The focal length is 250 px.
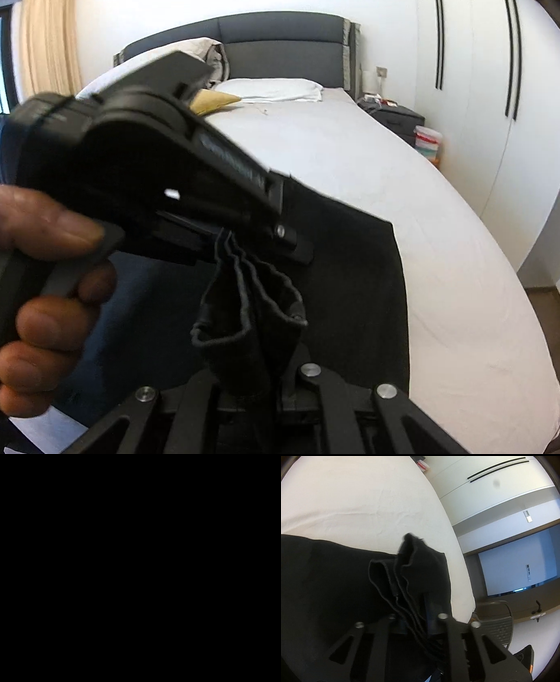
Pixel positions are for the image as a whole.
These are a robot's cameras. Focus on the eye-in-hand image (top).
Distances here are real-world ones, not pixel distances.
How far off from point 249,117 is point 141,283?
78.6 centimetres

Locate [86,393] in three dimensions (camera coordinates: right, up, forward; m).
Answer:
(-0.136, -0.114, 0.106)

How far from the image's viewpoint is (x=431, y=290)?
0.204 metres

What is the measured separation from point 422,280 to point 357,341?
116 millimetres

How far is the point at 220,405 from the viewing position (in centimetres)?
6.4

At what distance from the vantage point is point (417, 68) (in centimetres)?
141.4

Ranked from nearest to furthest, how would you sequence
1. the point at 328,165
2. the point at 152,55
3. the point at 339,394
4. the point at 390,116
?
the point at 339,394 < the point at 328,165 < the point at 152,55 < the point at 390,116

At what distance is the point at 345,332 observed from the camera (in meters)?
0.149

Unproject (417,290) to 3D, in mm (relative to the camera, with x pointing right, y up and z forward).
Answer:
(130, -56, 205)

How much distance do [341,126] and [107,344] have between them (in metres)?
0.778

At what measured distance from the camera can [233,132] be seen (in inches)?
25.74

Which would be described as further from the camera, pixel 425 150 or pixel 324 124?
pixel 425 150

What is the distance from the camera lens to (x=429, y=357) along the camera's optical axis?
0.485 feet

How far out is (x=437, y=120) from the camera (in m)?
1.316

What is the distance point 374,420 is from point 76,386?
0.194 m

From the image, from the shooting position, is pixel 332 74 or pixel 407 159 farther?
pixel 332 74

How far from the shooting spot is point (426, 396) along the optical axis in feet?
0.401
